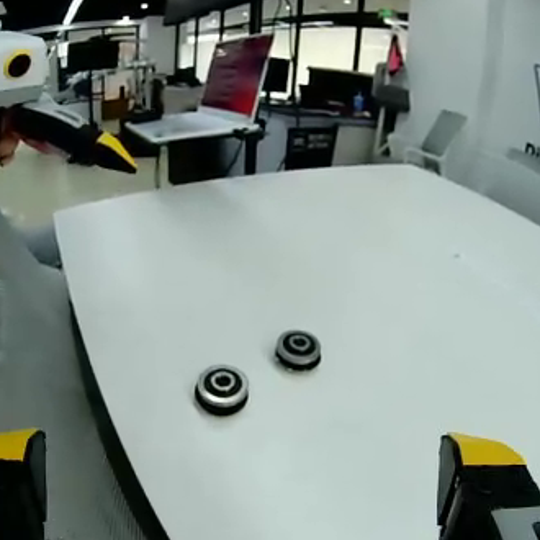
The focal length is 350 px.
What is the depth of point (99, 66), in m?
2.882
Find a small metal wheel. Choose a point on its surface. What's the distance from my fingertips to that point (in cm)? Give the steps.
Where the fingertips would meet: at (252, 425), depth ≈ 12.5 cm
Small metal wheel: at (223, 390), depth ≈ 26.1 cm
Ahead = object depth − fingertip depth = 26.1 − 12.5 = 13.6 cm
Right of the fingertips ≈ -1.9 cm
Down from the fingertips ≈ 3.5 cm
Straight-line distance = √(ahead² + right² + down²) = √(13.6² + (-1.9)² + 3.5²) = 14.2 cm
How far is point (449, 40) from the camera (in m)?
1.750
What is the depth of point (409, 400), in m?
0.281
